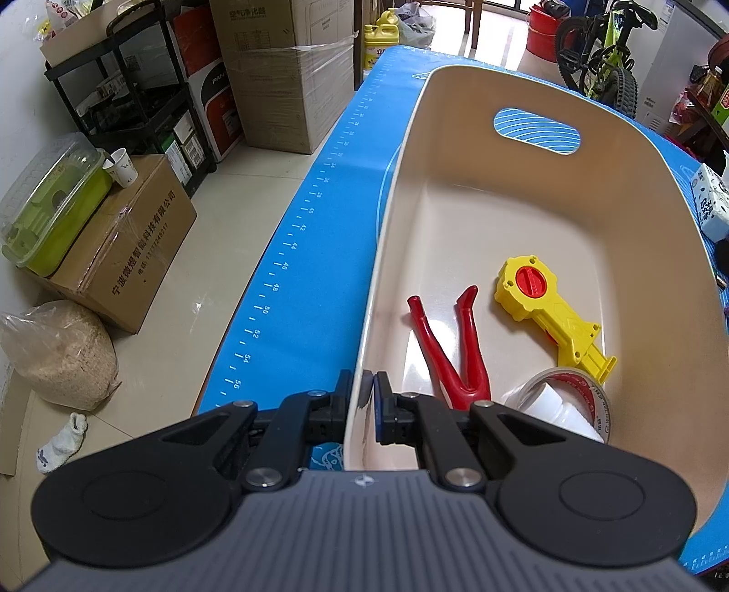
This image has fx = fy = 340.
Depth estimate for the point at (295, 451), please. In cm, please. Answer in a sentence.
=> Measured from the camera, the point at (295, 451) is 6.7 cm away.
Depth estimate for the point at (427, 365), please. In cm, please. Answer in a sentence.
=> Measured from the camera, the point at (427, 365) is 22.2 cm away.
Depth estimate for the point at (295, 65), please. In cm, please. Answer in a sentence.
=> Measured from the camera, the point at (295, 65) is 70.4 cm away.
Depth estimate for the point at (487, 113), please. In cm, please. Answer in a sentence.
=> Measured from the camera, the point at (487, 113) is 23.8 cm away.
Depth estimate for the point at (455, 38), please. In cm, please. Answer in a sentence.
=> Measured from the camera, the point at (455, 38) is 152.7 cm away.
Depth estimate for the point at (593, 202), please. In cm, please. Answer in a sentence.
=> Measured from the camera, the point at (593, 202) is 25.9 cm away.
